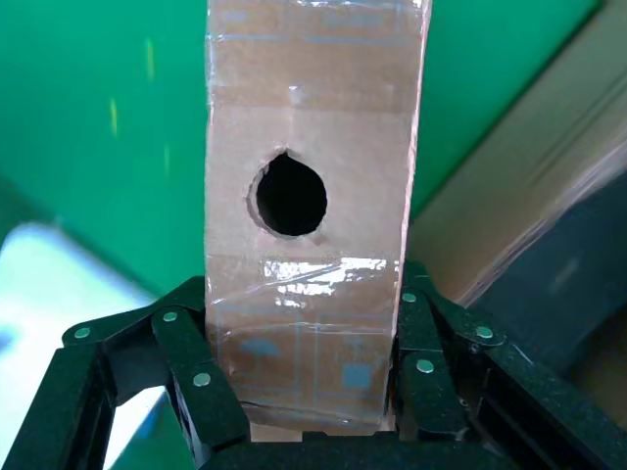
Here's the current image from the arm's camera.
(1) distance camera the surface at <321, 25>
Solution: About 9.2cm.
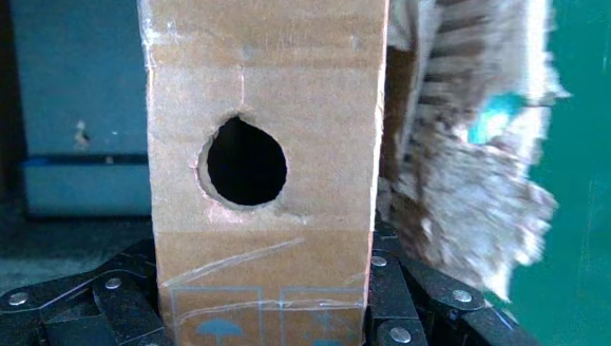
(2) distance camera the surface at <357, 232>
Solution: About 10.1cm.
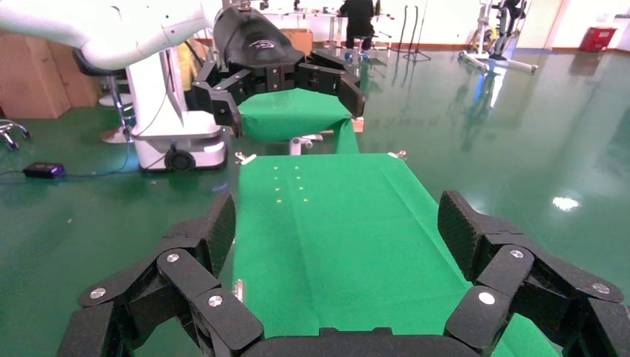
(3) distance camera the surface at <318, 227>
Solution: About 78.4cm.
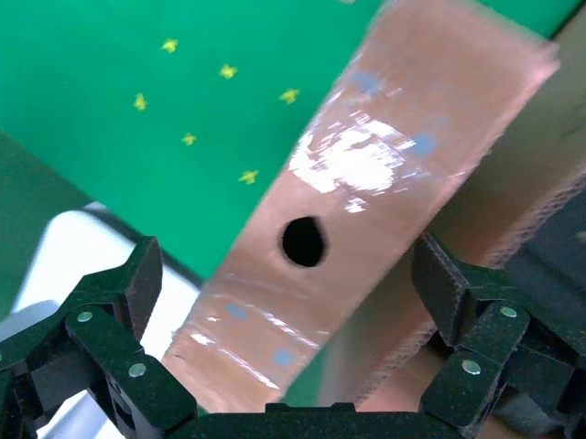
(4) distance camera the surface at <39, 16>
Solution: About 36.3cm.
